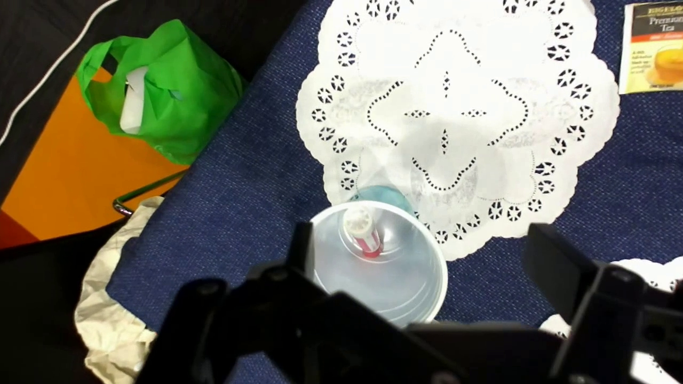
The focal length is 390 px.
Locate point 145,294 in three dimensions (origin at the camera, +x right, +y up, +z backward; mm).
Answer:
(-204, -104, -401)

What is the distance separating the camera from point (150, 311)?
0.405m

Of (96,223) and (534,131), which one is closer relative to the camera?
(534,131)

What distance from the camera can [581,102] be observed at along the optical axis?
0.996 ft

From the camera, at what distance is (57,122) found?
115.0 cm

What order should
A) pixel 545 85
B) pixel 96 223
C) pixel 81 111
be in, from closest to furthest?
pixel 545 85
pixel 81 111
pixel 96 223

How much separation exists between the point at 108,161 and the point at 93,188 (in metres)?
0.101

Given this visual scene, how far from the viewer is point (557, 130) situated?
313mm

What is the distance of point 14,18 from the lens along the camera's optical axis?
43.26 inches

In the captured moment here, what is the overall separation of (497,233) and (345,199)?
13.6 centimetres

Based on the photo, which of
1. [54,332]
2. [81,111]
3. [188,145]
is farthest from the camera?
[81,111]

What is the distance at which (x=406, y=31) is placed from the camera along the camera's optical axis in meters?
0.313

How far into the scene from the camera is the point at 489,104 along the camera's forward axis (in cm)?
31.8

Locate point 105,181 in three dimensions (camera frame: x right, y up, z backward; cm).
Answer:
(-72.0, 3.4, -117.8)

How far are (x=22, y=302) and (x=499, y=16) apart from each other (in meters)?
0.623

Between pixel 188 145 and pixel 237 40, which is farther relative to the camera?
pixel 237 40

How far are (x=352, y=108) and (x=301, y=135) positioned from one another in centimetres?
5.0

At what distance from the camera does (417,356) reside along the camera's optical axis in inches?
2.95

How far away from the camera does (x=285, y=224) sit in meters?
0.367

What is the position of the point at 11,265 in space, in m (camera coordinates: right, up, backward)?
(-0.410, -0.090, -0.483)

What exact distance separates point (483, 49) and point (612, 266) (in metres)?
0.233

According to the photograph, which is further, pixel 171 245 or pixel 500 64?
pixel 171 245

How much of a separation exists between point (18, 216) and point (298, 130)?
1348 mm
